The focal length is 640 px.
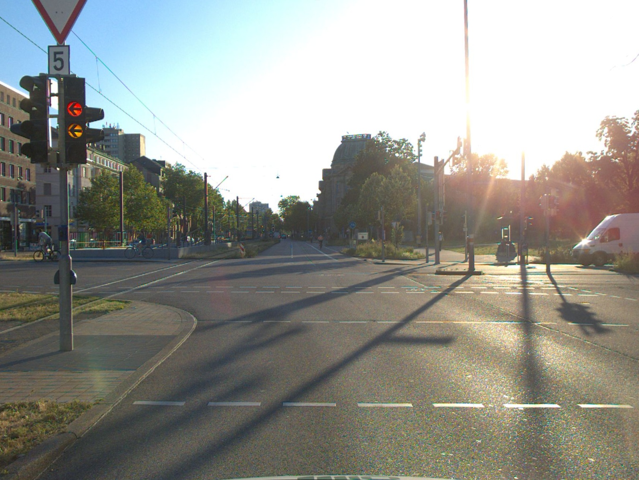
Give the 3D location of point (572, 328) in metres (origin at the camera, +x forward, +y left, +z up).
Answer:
(11.19, -4.38, -1.46)

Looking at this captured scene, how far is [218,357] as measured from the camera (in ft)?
27.2

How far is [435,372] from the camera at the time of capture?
7470mm

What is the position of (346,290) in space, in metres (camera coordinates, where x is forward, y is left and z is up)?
(18.78, -0.80, -1.39)

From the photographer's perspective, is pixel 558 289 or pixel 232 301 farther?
pixel 558 289

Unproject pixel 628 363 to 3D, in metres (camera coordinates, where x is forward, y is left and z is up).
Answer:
(8.13, -3.88, -1.47)

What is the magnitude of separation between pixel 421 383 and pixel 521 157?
134 ft

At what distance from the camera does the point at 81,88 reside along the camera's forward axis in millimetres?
8305

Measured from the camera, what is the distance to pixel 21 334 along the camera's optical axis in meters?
10.3

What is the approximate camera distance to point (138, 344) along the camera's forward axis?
9.17 metres

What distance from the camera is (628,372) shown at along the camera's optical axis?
759 cm

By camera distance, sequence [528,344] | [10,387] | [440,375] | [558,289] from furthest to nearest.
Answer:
1. [558,289]
2. [528,344]
3. [440,375]
4. [10,387]

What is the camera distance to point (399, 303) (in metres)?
15.3

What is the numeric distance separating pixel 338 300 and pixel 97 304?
5745 millimetres

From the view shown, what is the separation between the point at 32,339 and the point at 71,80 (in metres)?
3.74

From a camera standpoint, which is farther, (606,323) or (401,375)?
(606,323)

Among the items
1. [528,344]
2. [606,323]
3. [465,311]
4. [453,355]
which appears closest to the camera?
[453,355]

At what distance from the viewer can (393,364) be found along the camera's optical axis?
7.98 m

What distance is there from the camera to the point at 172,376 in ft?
23.5

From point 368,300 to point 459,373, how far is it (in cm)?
832

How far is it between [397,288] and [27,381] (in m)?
13.5

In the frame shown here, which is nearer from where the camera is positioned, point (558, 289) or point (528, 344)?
point (528, 344)

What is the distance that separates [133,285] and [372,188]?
50.0m
